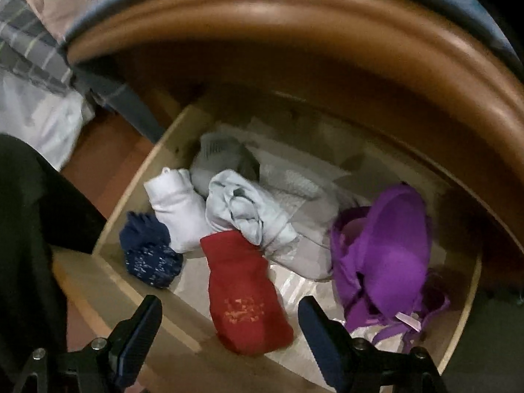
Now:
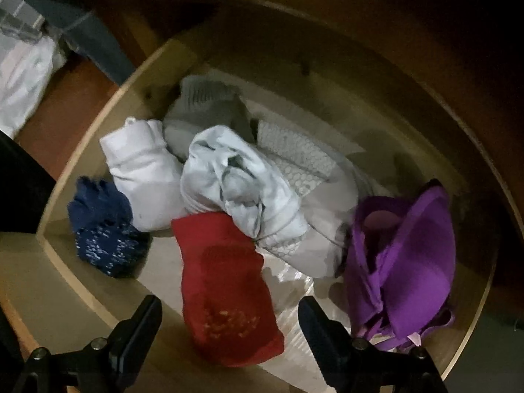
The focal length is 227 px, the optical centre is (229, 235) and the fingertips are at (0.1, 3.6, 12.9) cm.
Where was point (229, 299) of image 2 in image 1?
[242, 292]
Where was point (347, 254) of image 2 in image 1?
[333, 253]
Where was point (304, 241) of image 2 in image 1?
[299, 248]
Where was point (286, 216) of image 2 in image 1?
[278, 226]
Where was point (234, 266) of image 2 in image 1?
[246, 268]
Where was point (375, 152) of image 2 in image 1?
[356, 172]
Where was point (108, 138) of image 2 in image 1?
[150, 182]
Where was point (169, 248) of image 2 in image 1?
[199, 266]
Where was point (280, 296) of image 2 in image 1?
[288, 296]
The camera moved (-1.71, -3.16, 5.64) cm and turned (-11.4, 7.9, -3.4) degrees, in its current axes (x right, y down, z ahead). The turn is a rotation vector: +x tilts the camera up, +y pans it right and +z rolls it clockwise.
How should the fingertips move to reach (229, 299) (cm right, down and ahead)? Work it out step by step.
Same point in image 1: (242, 292)
Lens distortion: small
With the camera's turn undone = (242, 292) rotated by (11.4, -7.9, 3.4) degrees = (209, 245)
Disparity in y = 245 - 299 = -54 px
Pixels from centre = 245 - 235 = 10 px
Depth = (focal length × move down - pixels from centre × move ahead) / disparity = (227 × (-3.16) - 10 × 5.64) / (-54) = (-717.32 - 56.4) / (-54) = -773.72 / (-54) = 14.3 cm
Right of the camera ≈ 0.0 cm
Down from the camera ≈ 4.2 cm
Offset = (right, down, depth) - fingertips = (0.0, 4.2, 14.3) - (0.1, 3.6, 12.9) = (-0.1, 0.6, 1.4) cm
Between the fingers? maybe
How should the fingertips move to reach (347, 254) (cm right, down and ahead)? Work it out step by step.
Same point in image 1: (333, 253)
Lens distortion: large, but it mostly cancels out here
With the camera's turn undone = (333, 253) rotated by (11.4, -7.9, 3.4) degrees = (297, 213)
Disparity in x = 297 - 347 = -50 px
Pixels from centre = 297 - 229 = 68 px
Depth = (focal length × move right - pixels from centre × move ahead) / disparity = (227 × (-1.71) - 68 × 5.64) / (-50) = (-388.17 - 383.52) / (-50) = -771.69 / (-50) = 15.4 cm
Right of the camera ≈ 8.9 cm
Down from the camera ≈ 1.4 cm
Offset = (right, down, depth) - fingertips = (8.9, 1.4, 15.4) - (0.1, 3.6, 12.9) = (8.8, -2.2, 2.5) cm
Between the fingers? no
